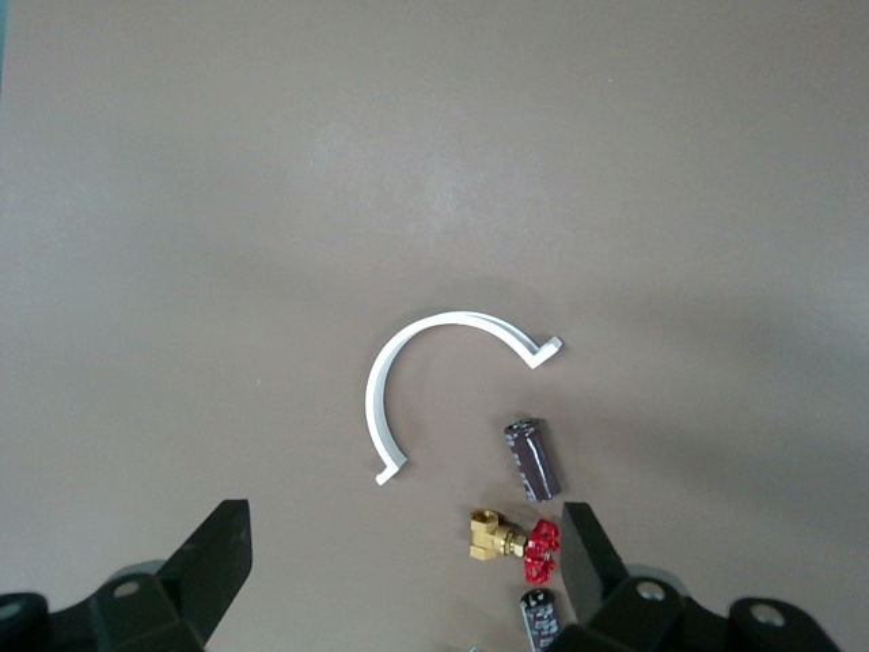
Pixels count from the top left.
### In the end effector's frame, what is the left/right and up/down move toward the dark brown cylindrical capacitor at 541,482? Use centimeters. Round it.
right: 9 cm, then down: 8 cm

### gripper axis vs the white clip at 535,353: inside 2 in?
no

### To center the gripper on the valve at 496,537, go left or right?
right

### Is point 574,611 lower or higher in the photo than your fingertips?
lower

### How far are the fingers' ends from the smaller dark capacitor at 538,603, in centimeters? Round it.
33 cm

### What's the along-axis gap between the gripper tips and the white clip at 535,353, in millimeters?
246 mm

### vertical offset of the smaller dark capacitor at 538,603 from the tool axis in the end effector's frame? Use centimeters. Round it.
down: 19 cm

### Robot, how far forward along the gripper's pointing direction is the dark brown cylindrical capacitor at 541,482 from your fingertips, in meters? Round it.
0.25 m

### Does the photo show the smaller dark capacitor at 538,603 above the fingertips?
no

